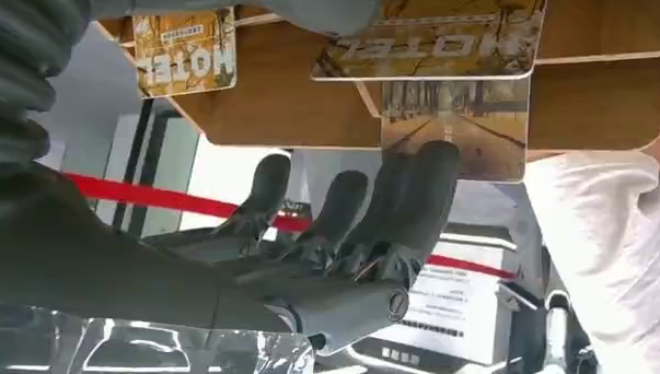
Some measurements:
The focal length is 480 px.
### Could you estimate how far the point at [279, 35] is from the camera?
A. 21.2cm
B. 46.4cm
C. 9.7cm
A

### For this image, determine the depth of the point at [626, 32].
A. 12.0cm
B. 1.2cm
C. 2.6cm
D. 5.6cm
A

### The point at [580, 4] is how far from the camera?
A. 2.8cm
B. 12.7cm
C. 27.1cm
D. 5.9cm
B

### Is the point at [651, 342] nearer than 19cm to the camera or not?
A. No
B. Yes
A

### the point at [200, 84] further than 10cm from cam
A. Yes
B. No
A

